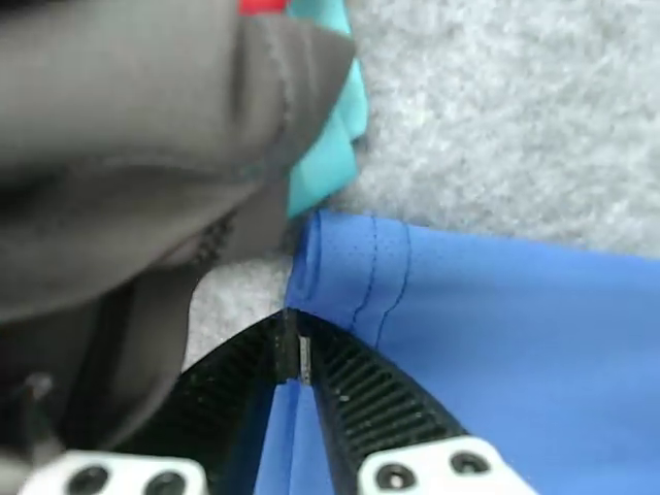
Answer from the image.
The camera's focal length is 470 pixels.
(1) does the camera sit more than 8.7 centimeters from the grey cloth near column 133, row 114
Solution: No.
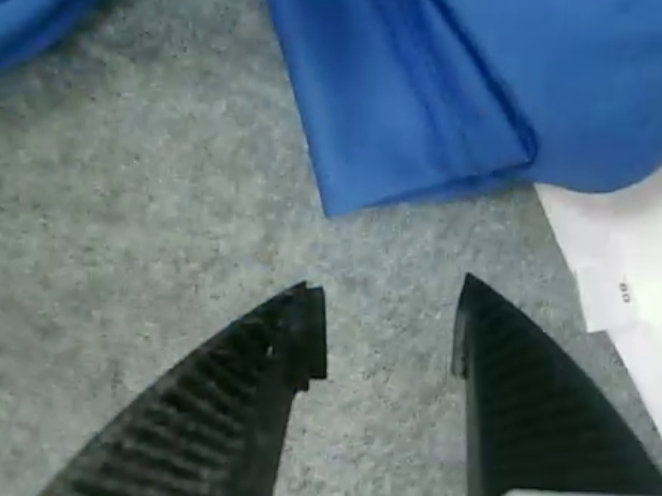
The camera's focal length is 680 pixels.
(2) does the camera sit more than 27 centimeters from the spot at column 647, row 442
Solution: No.
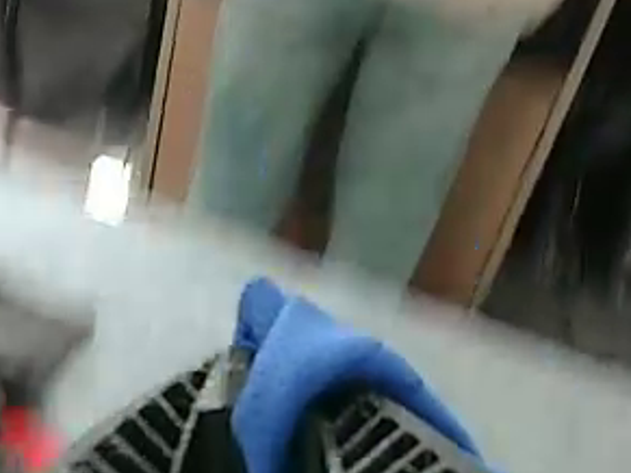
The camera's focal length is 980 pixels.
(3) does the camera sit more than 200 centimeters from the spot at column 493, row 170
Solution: No.
